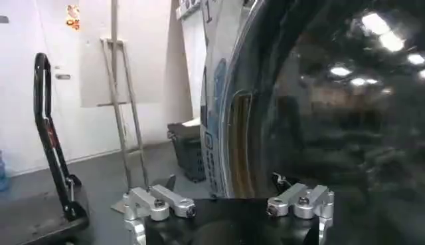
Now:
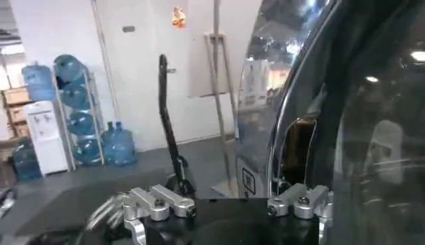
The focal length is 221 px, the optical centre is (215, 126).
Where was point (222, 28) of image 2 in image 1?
[122, 35]
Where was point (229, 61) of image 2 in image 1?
[130, 70]
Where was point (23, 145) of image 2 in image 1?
out of view
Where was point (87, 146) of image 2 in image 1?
out of view
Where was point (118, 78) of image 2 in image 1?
out of view
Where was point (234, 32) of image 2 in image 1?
[135, 41]
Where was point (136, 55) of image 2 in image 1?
[10, 52]
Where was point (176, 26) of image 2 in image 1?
[72, 27]
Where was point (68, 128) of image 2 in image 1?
out of view
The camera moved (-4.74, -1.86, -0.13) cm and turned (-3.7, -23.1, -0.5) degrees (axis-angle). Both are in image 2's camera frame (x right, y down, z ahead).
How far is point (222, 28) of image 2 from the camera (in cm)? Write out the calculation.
Match in image 1: (122, 35)
Lens distortion: small
Without the rotation = (122, 35) rotated by (3.7, 23.1, 0.5) degrees = (216, 25)
Parallax in x = 216 - 222 = -6 px, too small to triangulate
Depth by eye ≈ 143.1 cm
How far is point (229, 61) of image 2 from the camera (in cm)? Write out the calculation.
Match in image 1: (130, 70)
Lens distortion: small
Without the rotation = (130, 70) rotated by (3.7, 23.1, 0.5) degrees = (223, 58)
Parallax in x = 223 - 229 = -6 px, too small to triangulate
Depth by eye ≈ 153.1 cm
